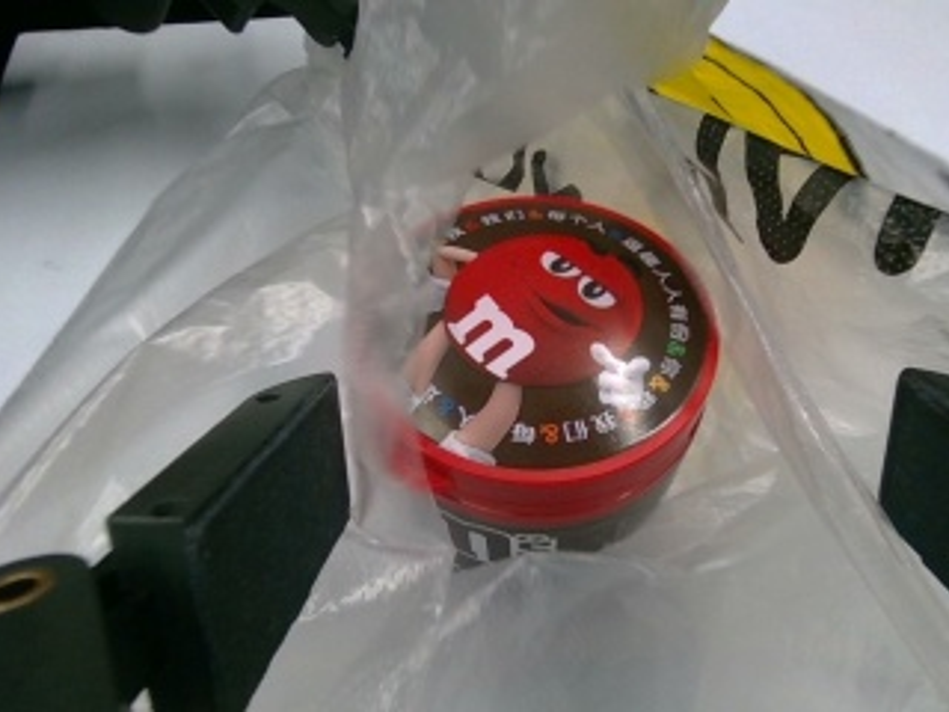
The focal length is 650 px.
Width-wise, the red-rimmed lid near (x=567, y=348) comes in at 5 cm.
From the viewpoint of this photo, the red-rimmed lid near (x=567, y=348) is 11 cm away.
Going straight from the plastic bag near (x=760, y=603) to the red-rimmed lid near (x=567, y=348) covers 10 cm.
